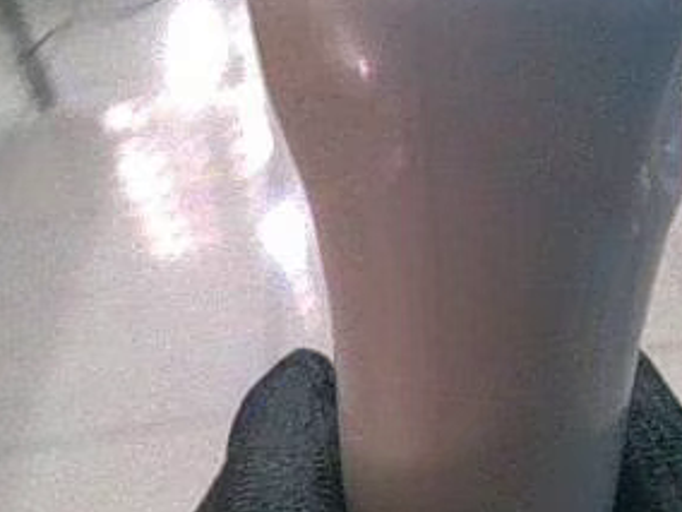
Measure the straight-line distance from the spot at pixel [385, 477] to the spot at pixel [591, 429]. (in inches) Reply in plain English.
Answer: The distance is about 0.5 inches.
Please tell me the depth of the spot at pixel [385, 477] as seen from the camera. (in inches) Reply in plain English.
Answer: I'd say 2.5 inches.
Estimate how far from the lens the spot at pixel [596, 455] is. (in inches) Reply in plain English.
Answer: Looks like 2.5 inches.
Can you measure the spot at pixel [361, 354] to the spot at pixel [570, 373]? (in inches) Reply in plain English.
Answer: roughly 0.5 inches
